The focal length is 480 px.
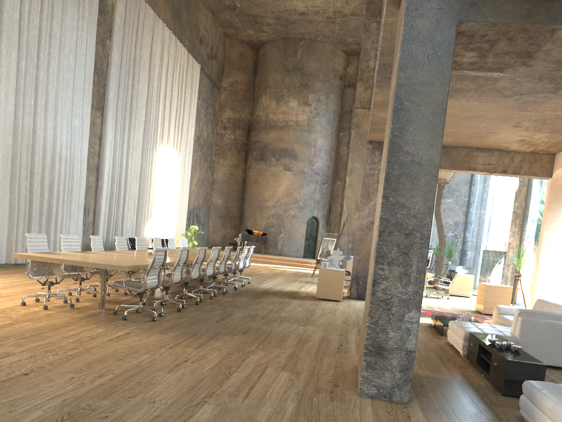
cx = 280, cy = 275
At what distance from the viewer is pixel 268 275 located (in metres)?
16.6

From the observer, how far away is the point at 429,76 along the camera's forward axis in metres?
4.06

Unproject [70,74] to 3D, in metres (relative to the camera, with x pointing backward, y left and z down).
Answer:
(-12.60, 5.50, -5.27)

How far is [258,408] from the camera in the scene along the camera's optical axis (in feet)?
12.3

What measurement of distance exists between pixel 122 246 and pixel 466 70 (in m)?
7.05

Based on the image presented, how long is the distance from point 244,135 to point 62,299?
2101 centimetres

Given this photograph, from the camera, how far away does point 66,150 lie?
12.8 meters

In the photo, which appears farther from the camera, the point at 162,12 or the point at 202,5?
the point at 202,5

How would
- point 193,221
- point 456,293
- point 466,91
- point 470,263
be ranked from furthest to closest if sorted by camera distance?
1. point 470,263
2. point 193,221
3. point 456,293
4. point 466,91

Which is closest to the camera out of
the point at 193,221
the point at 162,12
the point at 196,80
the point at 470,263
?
the point at 162,12

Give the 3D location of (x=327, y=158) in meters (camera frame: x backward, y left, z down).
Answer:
(-26.04, -2.53, -6.35)

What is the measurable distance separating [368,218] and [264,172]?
1496 centimetres

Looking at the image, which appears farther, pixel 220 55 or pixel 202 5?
pixel 220 55

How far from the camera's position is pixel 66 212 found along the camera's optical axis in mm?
13107

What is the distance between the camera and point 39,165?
1178 centimetres

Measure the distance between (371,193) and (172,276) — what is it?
6.07 metres

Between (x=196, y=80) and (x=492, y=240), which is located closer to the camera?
(x=196, y=80)

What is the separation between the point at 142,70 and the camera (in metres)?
16.5

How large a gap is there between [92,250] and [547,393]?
7293mm

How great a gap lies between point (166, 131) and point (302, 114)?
8.70 metres

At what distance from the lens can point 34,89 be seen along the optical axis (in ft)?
37.0

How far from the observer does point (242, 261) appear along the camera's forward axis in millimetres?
12236

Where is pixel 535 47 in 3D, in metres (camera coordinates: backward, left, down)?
(-4.33, -2.29, -2.05)
